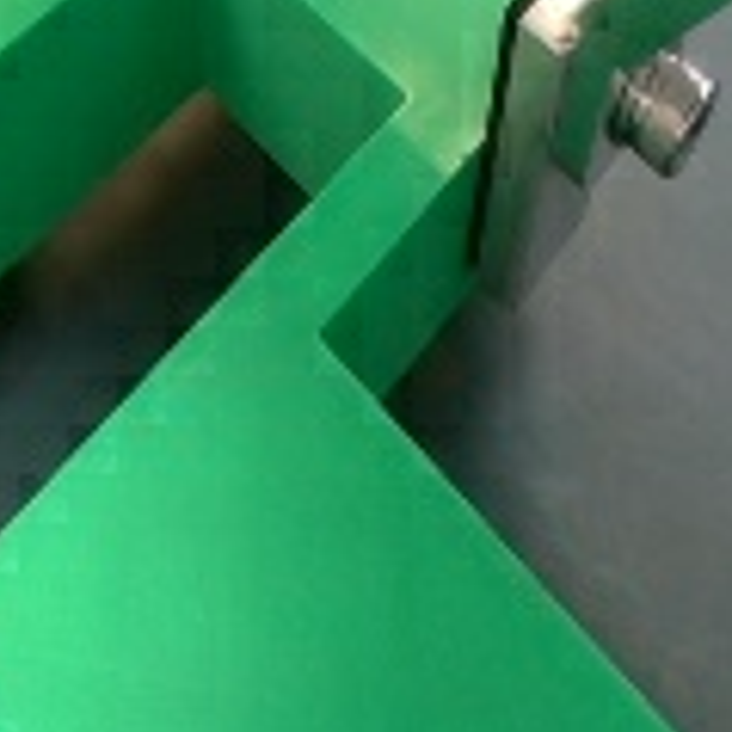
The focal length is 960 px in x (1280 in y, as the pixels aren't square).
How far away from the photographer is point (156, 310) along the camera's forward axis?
154 millimetres

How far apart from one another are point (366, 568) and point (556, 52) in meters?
0.05

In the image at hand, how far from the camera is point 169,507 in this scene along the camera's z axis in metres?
0.11

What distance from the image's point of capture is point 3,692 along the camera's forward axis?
9.8 centimetres

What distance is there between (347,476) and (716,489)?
0.221 feet

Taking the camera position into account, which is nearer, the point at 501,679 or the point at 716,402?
the point at 501,679

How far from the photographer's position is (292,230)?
12.4 centimetres

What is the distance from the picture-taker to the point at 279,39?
0.496ft

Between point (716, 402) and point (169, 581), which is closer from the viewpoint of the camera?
point (169, 581)

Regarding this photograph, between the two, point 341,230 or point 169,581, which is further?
point 341,230

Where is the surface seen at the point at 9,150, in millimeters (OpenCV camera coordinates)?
(-55, -25, 144)

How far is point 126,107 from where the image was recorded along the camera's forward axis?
16.1 centimetres

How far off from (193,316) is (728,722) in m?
0.09

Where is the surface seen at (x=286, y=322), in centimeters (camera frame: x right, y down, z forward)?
(-1.0, -0.4, 11.8)

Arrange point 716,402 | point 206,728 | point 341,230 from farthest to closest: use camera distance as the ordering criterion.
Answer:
point 716,402 → point 341,230 → point 206,728

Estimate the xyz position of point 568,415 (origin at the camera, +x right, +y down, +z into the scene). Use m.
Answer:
(0.031, 0.005, 0.152)

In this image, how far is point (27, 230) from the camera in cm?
15.6

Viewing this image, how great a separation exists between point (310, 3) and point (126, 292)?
46mm

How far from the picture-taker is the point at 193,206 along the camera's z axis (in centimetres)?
16.2

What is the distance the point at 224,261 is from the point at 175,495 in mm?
55

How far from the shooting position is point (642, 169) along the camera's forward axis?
0.560 feet

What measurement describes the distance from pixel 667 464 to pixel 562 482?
0.054ft

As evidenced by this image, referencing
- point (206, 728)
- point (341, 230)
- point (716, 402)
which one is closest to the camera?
point (206, 728)
